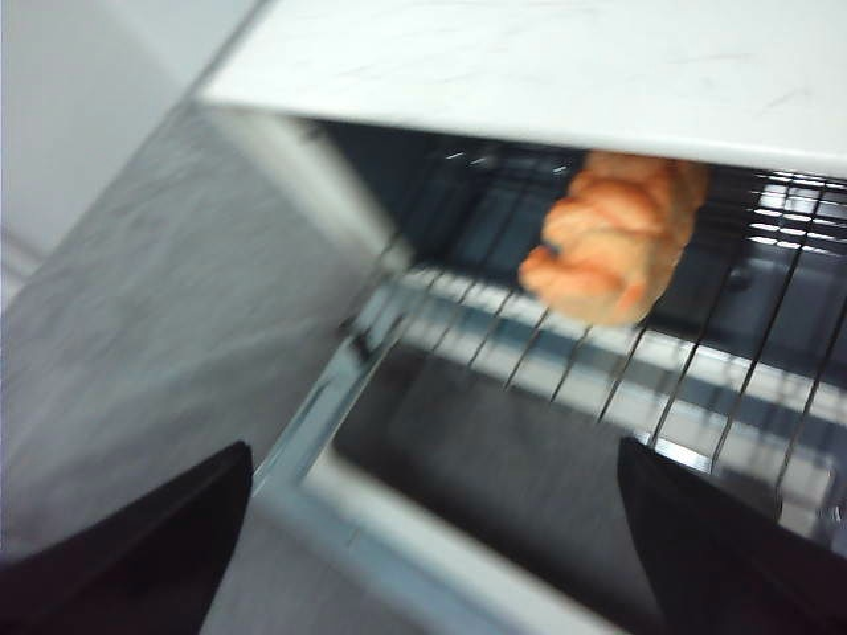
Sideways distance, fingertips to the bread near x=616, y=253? Maybe 2.8 in to the right.
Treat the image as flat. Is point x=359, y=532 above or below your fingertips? Point x=359, y=532 appears below the fingertips in the image.
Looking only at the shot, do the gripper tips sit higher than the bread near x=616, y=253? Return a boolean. False.
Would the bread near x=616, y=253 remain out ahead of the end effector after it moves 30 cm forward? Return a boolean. False
